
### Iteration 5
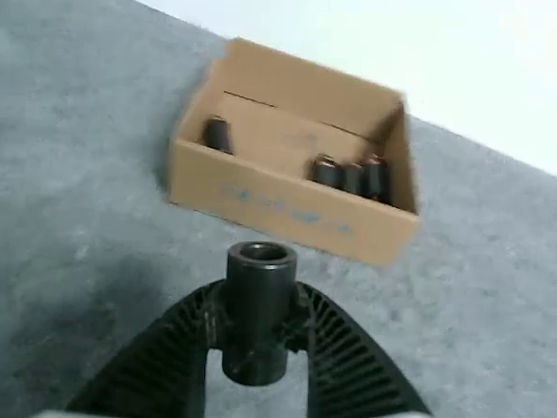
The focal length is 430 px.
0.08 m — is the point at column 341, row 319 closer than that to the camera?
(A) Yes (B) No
B
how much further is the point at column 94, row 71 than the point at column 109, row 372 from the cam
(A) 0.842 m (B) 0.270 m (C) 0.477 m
B
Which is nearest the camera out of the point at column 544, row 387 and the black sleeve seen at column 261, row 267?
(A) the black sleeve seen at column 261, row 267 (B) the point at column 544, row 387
A
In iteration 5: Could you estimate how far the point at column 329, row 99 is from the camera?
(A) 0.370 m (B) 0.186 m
A
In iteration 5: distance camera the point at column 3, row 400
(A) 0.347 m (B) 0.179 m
B

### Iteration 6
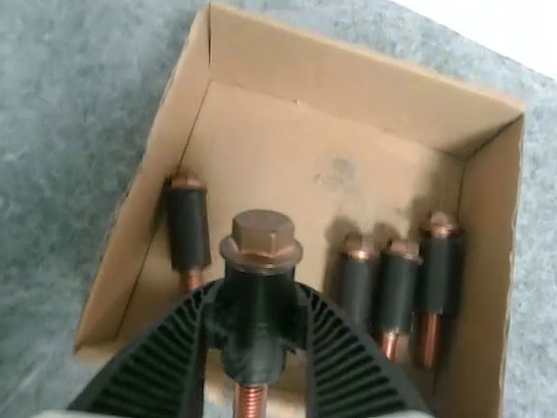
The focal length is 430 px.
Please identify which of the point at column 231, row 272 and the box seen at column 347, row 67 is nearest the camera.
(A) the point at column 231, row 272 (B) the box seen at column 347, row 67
A

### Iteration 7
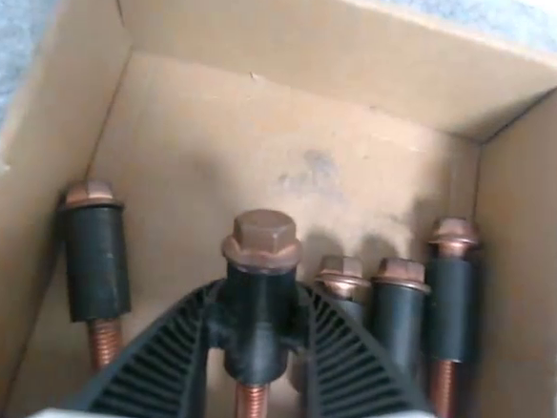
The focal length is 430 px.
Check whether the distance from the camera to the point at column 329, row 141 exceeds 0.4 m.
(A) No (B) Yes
A
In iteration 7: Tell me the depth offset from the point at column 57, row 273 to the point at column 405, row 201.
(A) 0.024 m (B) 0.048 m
A
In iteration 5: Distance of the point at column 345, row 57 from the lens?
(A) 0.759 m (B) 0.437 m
B

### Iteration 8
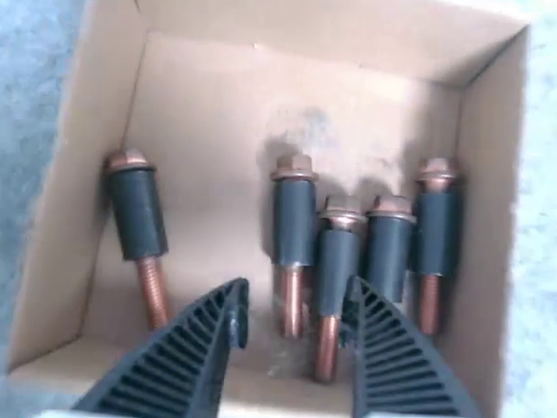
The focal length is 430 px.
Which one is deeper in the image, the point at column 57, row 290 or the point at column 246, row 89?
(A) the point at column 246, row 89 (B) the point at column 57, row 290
A
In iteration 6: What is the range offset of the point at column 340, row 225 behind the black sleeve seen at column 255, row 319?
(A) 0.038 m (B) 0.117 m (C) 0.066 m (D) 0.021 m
B
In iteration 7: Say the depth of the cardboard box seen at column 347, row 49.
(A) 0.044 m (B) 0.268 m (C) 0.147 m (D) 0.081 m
C
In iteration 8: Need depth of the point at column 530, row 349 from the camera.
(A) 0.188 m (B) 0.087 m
A
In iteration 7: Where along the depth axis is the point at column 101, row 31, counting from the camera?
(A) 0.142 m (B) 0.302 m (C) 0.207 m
A
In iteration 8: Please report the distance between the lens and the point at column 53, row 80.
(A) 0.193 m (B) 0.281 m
A
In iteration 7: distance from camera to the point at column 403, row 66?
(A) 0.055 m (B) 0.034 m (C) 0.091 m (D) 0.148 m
D
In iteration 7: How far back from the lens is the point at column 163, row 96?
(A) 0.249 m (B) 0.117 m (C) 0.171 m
C
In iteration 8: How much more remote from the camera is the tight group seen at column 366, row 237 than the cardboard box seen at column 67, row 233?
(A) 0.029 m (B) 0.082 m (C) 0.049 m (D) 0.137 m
A
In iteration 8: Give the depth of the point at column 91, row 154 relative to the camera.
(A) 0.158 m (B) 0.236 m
A
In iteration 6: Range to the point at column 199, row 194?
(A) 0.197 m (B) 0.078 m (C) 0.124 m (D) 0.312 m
A
